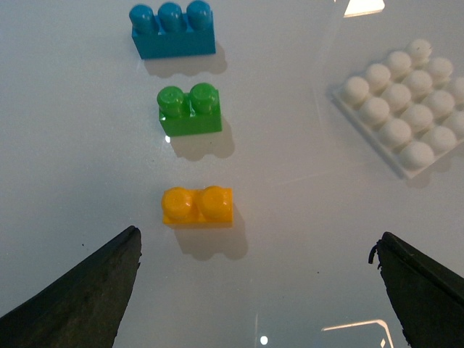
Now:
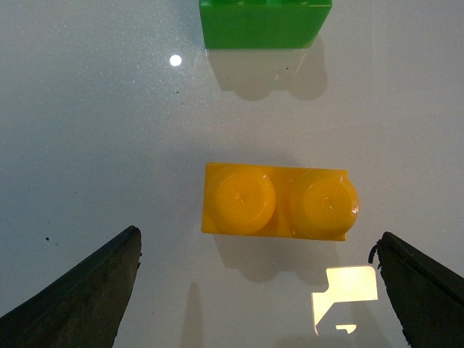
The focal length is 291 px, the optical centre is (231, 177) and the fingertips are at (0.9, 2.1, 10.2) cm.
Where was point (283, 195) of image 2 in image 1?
[199, 200]
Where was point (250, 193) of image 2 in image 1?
[179, 198]
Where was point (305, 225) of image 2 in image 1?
[205, 210]
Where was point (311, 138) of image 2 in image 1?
[227, 176]
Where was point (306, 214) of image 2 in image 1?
[204, 205]
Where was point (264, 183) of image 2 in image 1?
[186, 193]
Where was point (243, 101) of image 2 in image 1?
[189, 161]
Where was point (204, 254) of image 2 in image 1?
[172, 247]
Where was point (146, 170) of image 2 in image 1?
[137, 203]
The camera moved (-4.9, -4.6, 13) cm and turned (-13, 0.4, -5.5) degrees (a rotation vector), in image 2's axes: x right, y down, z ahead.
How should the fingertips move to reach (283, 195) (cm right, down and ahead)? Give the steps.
Match in image 1: (199, 200)
Lens distortion: small
Corrected for the turn = (199, 200) rotated by (13, -0.4, 5.5) degrees = (198, 130)
Parallax in x = 198 - 283 = -85 px
Pixels from centre = 198 - 231 = -33 px
Depth = (focal length * move right - pixels from centre * move ahead) / parallax = (291 * (-4.9) - (-33) * 13) / (-85) = (-1425.9 - (-429)) / (-85) = -996.9 / (-85) = 11.7 cm
Right of the camera = (x - centre x) * depth / focal length = (283 - 231) * 11.7 / 291 = 2.1 cm
Down from the camera = (y - centre y) * depth / focal length = (195 - 177) * 11.7 / 291 = 0.7 cm
From the fingertips = (right, down, depth) - fingertips = (2.1, 0.7, 11.7) - (0.9, 2.1, 10.2) = (1.2, -1.4, 1.5) cm
Between the fingers? no
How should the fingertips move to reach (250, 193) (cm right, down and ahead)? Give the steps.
Match in image 1: (179, 198)
Lens distortion: small
Corrected for the turn = (179, 198) rotated by (13, -0.4, 5.5) degrees = (178, 126)
Parallax in x = 178 - 250 = -72 px
Pixels from centre = 178 - 231 = -53 px
Depth = (focal length * move right - pixels from centre * move ahead) / parallax = (291 * (-4.9) - (-53) * 13) / (-72) = (-1425.9 - (-689)) / (-72) = -736.9 / (-72) = 10.2 cm
Right of the camera = (x - centre x) * depth / focal length = (250 - 231) * 10.2 / 291 = 0.7 cm
Down from the camera = (y - centre y) * depth / focal length = (193 - 177) * 10.2 / 291 = 0.6 cm
From the fingertips = (right, down, depth) - fingertips = (0.7, 0.6, 10.2) - (0.9, 2.1, 10.2) = (-0.2, -1.5, 0.0) cm
Between the fingers? maybe
